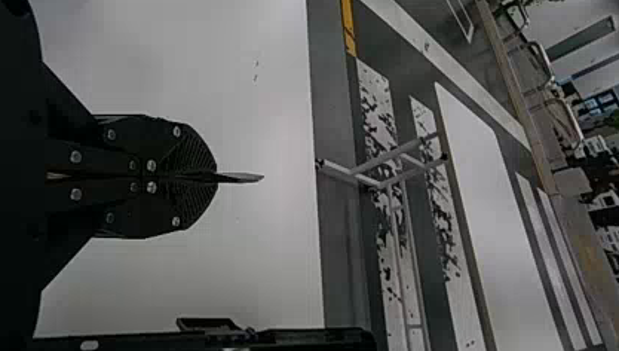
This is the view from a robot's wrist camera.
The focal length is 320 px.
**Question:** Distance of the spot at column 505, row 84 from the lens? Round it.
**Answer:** 596 cm

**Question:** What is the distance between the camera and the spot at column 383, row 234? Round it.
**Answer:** 195 cm

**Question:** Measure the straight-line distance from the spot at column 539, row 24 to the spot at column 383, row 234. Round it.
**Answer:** 849 cm

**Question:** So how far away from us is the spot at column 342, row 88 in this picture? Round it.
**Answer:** 219 cm

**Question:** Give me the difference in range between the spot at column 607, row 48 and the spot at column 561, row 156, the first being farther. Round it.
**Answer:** 172 cm

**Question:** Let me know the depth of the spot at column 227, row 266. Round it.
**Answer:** 45 cm

